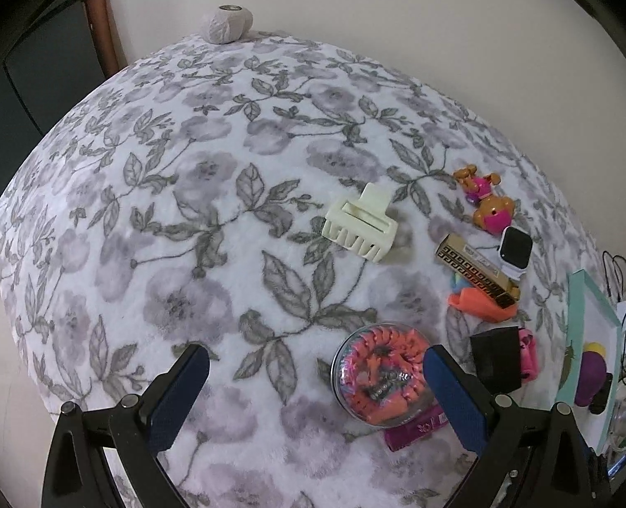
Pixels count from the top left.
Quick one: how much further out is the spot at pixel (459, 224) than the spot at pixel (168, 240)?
0.035 m
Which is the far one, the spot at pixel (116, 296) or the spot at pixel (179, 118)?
The spot at pixel (179, 118)
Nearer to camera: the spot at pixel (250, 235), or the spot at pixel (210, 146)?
The spot at pixel (250, 235)
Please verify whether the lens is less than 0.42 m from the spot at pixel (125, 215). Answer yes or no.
Yes
